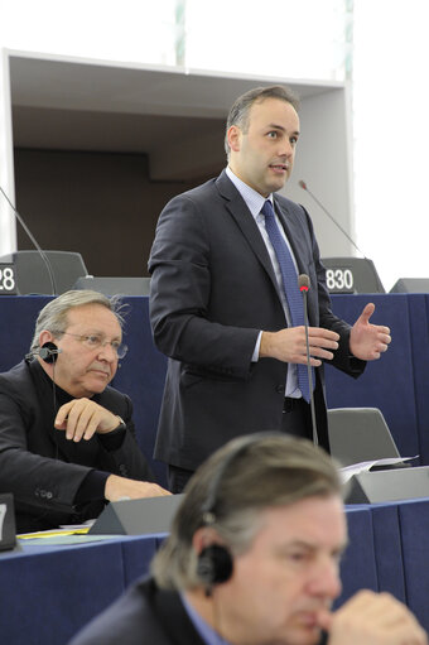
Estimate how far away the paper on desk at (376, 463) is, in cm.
346.4
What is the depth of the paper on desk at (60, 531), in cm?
319.8
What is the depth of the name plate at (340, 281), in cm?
707.0
